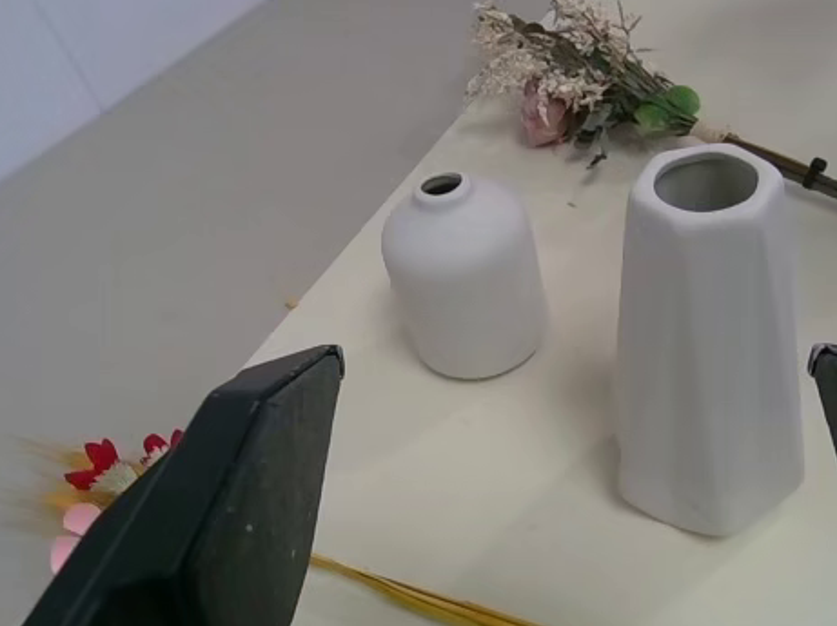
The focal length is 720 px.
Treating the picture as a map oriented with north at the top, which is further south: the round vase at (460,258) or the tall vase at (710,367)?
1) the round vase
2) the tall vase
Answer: 2)
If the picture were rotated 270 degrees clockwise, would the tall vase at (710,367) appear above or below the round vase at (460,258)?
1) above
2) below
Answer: 1)
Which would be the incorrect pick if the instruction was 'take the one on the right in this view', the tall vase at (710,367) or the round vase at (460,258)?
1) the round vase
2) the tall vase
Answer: 1)
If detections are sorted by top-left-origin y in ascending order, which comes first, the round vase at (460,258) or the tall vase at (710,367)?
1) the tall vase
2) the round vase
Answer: 2)
